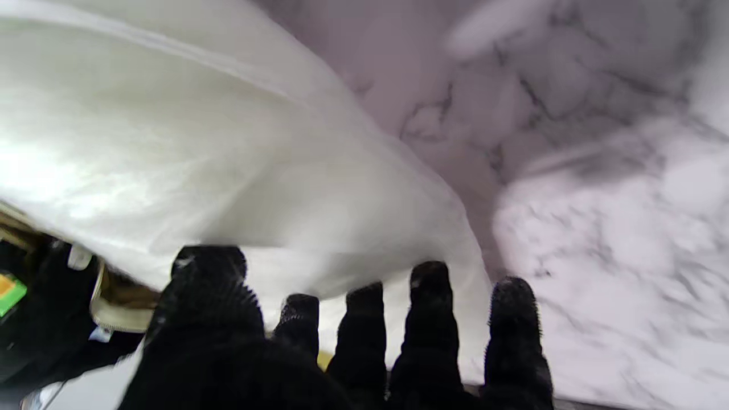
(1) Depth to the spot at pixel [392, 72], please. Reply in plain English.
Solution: Somewhere near 148mm.
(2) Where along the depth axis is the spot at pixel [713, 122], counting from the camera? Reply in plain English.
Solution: Somewhere near 118mm.
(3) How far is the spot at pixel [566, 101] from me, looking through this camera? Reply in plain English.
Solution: Depth: 131mm.
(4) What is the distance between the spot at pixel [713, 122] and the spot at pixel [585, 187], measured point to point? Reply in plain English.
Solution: 51mm
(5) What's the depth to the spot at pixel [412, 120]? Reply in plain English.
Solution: Maybe 165mm.
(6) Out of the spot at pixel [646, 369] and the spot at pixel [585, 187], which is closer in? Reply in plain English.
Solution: That would be the spot at pixel [585, 187].
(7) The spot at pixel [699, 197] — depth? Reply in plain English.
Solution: It's roughly 142mm from the lens.
